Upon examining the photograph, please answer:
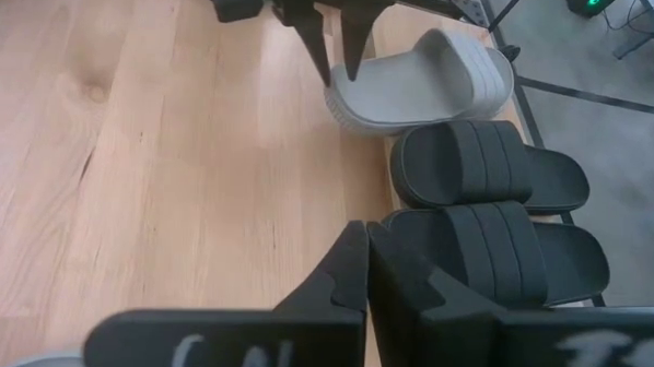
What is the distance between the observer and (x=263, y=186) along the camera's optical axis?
35.0cm

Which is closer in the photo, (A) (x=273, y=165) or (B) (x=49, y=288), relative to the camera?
(B) (x=49, y=288)

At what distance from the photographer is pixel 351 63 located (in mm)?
325

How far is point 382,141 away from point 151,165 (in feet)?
0.81

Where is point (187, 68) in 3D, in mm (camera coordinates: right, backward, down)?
(-148, -379, -123)

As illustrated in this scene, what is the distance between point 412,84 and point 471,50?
0.253ft

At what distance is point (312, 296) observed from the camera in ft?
0.21

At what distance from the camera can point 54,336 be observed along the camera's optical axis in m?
0.25

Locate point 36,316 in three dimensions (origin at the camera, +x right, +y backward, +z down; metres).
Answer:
(-0.206, -0.251, 0.095)

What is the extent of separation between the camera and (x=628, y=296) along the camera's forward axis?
165.0cm

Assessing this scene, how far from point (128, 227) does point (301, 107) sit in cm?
21.4

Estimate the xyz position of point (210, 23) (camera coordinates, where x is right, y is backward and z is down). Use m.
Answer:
(-0.135, -0.415, -0.186)

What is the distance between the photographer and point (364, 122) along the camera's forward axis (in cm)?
34.3

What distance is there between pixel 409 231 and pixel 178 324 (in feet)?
0.93

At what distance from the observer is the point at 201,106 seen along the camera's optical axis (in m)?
0.36

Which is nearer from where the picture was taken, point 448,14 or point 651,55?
point 448,14

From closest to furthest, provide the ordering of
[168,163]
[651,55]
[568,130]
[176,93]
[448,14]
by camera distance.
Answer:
[168,163] < [176,93] < [448,14] < [568,130] < [651,55]

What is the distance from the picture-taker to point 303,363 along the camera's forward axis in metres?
0.04

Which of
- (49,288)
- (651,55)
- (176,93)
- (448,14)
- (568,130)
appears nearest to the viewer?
(49,288)

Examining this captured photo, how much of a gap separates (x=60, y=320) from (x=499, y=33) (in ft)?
8.58

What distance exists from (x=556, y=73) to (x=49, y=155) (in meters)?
2.71

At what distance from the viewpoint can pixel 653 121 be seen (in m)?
2.40

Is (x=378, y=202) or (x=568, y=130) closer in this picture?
(x=378, y=202)
